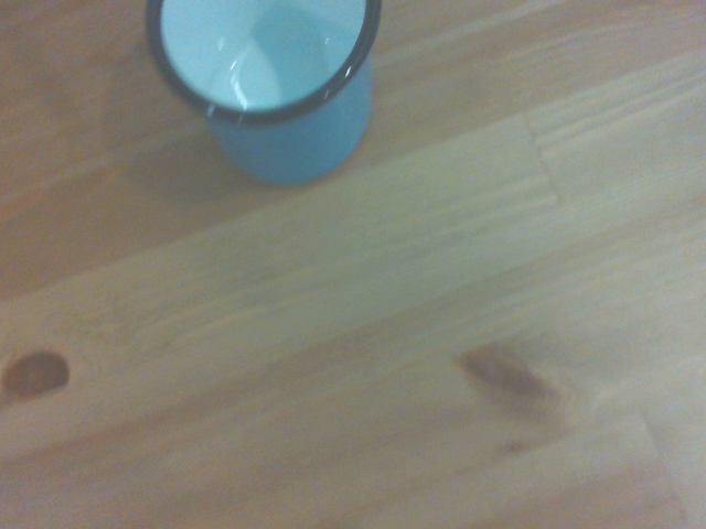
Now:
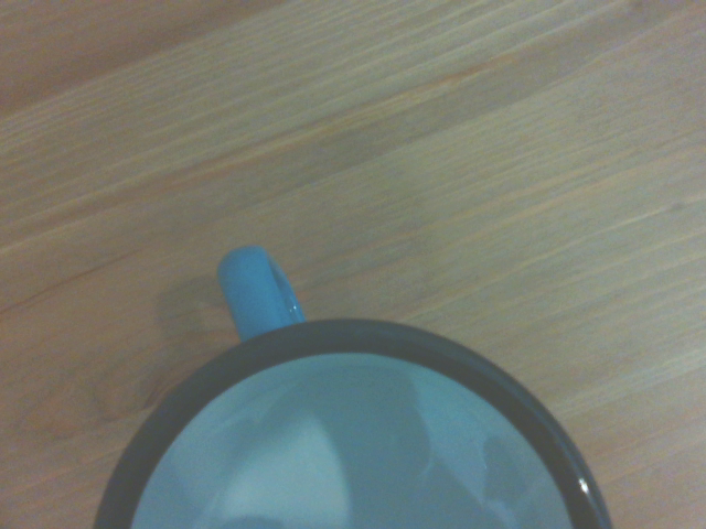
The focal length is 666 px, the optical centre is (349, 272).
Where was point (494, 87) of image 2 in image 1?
out of view
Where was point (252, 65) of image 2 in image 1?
out of view
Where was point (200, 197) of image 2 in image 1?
out of view
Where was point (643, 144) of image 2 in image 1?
out of view
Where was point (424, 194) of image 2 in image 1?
out of view
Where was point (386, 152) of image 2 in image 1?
out of view
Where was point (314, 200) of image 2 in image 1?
out of view
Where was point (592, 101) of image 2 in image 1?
out of view
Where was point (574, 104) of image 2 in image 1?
out of view
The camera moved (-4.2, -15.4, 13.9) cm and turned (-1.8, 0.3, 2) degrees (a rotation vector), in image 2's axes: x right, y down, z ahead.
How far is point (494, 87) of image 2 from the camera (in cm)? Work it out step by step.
Same point in image 1: out of view, so can't triangulate
Depth by eye ≈ 21.1 cm
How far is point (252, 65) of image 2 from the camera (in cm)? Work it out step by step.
Same point in image 1: out of view, so can't triangulate
Depth by eye ≈ 21.8 cm
